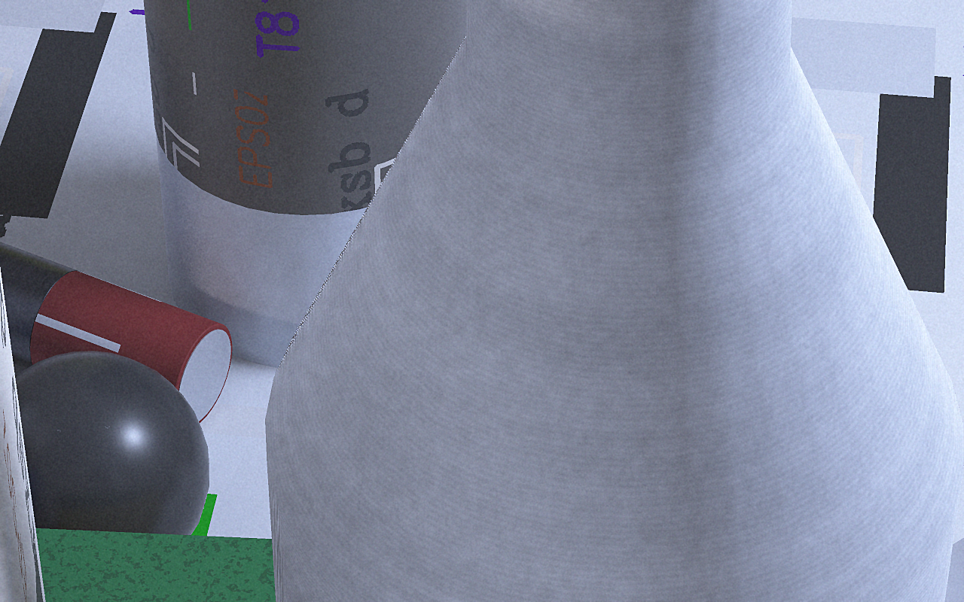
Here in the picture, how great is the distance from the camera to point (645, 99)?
306mm

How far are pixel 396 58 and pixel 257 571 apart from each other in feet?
0.335

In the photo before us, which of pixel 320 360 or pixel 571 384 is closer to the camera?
pixel 571 384

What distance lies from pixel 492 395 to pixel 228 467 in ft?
0.966

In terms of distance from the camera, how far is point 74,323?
0.613m

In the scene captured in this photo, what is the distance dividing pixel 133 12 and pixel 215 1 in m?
0.142

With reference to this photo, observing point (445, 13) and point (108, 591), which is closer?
point (108, 591)

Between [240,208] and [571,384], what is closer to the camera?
[571,384]

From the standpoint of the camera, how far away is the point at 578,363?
318 mm

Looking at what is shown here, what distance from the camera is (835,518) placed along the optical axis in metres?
0.331

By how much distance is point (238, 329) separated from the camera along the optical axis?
0.628m

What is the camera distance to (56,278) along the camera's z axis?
0.619 m

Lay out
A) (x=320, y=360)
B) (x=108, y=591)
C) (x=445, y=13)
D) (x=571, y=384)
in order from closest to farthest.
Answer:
(x=571, y=384) < (x=320, y=360) < (x=108, y=591) < (x=445, y=13)

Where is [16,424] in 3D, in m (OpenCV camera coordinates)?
(-0.053, 0.014, 0.377)

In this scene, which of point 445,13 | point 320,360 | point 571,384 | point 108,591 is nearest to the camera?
point 571,384

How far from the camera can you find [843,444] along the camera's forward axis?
0.330 metres

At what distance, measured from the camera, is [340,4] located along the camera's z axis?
572 millimetres

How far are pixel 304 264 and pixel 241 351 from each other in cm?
2.9

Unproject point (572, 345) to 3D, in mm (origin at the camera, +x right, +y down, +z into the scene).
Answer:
(9, 4, 318)

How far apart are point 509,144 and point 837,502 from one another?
5.1cm

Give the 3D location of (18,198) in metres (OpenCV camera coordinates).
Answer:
(-0.094, -0.021, 0.668)

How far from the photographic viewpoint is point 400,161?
335 mm

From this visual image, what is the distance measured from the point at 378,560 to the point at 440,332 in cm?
2.6
